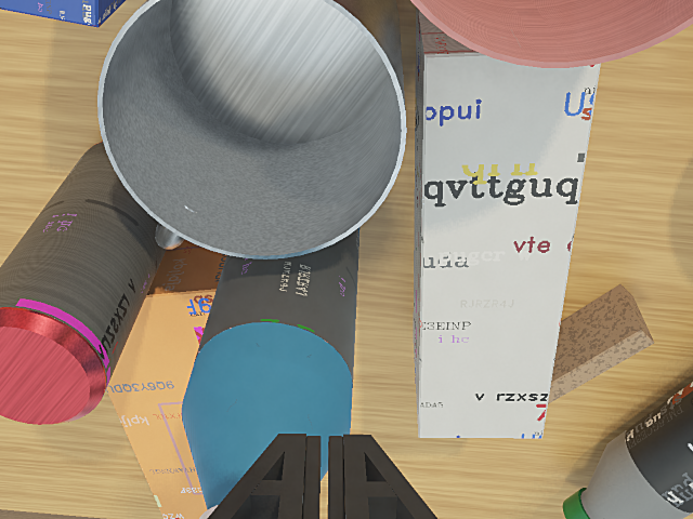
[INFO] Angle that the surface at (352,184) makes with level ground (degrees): 90 deg
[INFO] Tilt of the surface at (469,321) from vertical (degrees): 90 deg
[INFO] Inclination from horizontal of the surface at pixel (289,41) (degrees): 0 deg
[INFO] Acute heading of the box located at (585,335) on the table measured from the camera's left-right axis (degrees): 45 deg
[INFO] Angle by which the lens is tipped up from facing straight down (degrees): 35 deg
